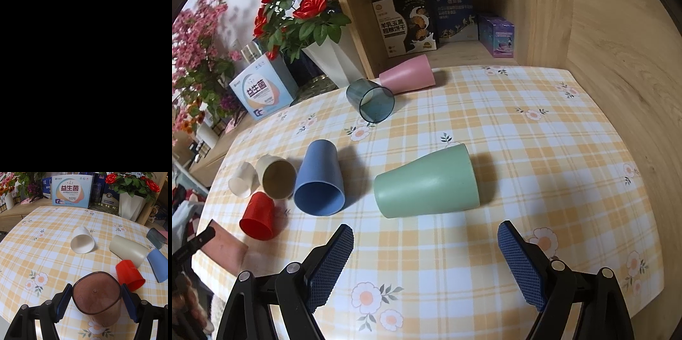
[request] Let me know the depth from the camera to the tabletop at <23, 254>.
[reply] approx. 0.25 meters
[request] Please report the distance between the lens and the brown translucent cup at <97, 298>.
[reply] approx. 0.09 meters
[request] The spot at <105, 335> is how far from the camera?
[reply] approx. 0.13 meters
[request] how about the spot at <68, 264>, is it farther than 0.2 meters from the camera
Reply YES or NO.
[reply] YES
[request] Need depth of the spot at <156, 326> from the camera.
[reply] approx. 0.13 meters
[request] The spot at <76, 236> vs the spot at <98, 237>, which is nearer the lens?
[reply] the spot at <76, 236>
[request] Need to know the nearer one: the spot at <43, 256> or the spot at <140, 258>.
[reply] the spot at <140, 258>
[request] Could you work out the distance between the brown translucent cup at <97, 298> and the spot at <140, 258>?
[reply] approx. 0.17 meters
